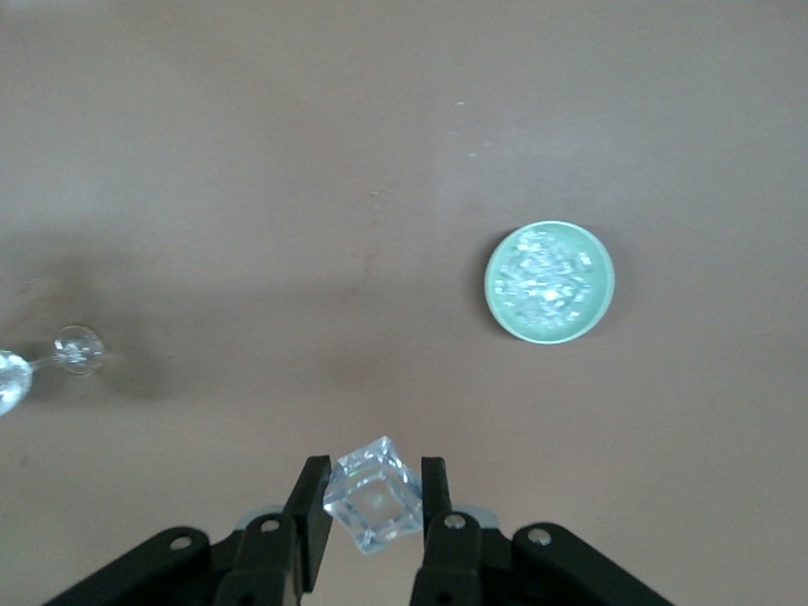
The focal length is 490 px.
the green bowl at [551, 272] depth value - 56 centimetres.
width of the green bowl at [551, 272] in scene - 14 centimetres.
